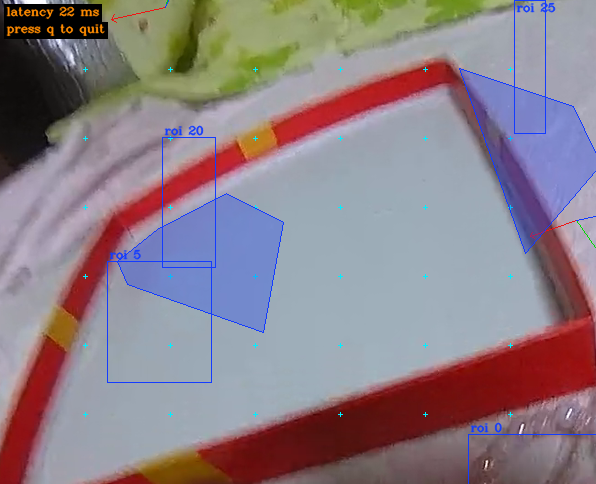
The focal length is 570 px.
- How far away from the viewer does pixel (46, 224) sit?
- approximately 0.617 m
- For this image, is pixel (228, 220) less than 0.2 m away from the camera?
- no
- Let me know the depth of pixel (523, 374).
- approximately 0.148 m
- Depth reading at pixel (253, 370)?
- approximately 0.227 m
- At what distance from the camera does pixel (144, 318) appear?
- approximately 0.314 m
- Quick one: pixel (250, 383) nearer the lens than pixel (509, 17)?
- yes
